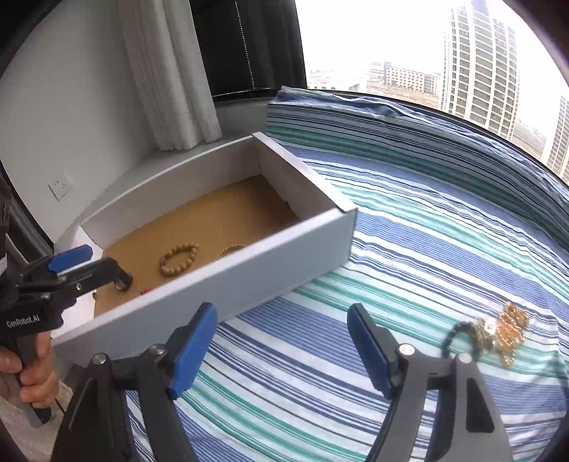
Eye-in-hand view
Going by depth from the camera, is the striped cloth near (427, 248) the nearer one relative to the point at (329, 207)? Reply YES or NO.
NO
What's the camera's distance to the box near (285, 256)?
about 23.2 cm
What's the camera's distance to the point at (242, 291)?
about 24.3 cm
Tell me the distance from the viewpoint to the point at (182, 338).
about 8.2 cm
Tell me the distance from the camera to the point at (173, 134).
about 67.7 cm
the depth at the point at (410, 168)?
about 44.2 cm
Along the viewing direction, how far away is the point at (129, 231)?
about 42.5 cm
The point at (413, 96) — depth?
about 44.7 cm
